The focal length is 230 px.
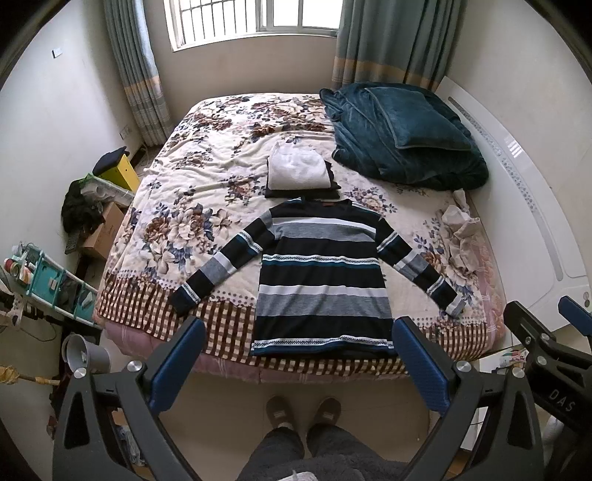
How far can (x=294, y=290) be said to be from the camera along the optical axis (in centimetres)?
81.2

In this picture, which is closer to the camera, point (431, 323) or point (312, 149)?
point (431, 323)

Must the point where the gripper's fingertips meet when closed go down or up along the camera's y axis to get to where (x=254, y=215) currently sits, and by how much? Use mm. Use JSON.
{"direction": "up", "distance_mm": 193}

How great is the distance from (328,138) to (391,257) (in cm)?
82.7

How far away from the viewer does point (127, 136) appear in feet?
5.621

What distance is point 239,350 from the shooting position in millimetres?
698

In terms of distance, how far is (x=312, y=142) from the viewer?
1.248 m

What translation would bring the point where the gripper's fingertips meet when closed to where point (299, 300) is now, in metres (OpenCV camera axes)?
(0.006, 0.140, 0.663)

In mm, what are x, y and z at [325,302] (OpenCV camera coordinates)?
(99, 184, 792)

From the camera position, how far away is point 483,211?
1051mm

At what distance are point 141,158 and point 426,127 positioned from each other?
2.736m

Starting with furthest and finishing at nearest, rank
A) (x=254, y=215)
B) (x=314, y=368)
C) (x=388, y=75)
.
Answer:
(x=388, y=75)
(x=254, y=215)
(x=314, y=368)

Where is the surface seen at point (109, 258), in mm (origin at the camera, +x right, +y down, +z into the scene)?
(-929, 34, 839)

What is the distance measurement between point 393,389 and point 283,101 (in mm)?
2138

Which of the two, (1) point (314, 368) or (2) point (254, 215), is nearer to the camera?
(1) point (314, 368)

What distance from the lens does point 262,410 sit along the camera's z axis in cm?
101.6

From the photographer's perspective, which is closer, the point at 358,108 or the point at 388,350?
the point at 388,350

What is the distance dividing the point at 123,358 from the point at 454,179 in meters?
2.372

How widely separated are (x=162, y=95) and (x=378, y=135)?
2.113m

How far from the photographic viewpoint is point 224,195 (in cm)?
103.3

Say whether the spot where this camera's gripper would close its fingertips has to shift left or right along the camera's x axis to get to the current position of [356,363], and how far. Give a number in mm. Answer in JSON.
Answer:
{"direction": "right", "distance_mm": 205}

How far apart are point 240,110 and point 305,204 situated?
3.478 feet

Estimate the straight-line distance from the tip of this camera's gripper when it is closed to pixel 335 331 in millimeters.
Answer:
666

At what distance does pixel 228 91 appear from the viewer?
5.802ft

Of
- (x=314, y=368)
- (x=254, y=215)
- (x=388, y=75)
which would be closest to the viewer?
(x=314, y=368)

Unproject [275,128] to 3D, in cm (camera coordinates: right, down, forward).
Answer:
(-14.1, -77.7, 129.3)

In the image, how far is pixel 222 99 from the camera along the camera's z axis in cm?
156.8
